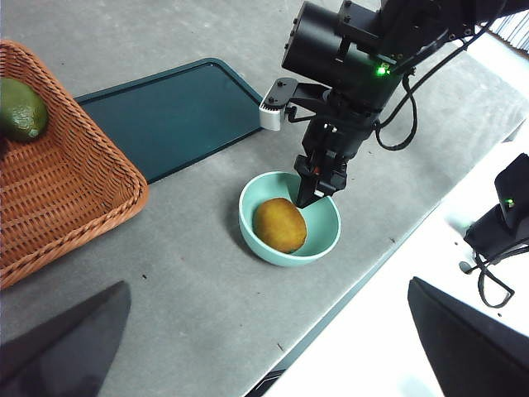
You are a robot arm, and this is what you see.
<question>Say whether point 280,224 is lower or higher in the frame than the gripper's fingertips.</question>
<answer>higher</answer>
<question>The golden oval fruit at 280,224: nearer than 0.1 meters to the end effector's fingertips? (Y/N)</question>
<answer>N</answer>
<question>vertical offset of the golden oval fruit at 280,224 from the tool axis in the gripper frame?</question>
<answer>0.103 meters down</answer>
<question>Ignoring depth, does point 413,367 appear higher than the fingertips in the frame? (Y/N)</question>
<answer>N</answer>
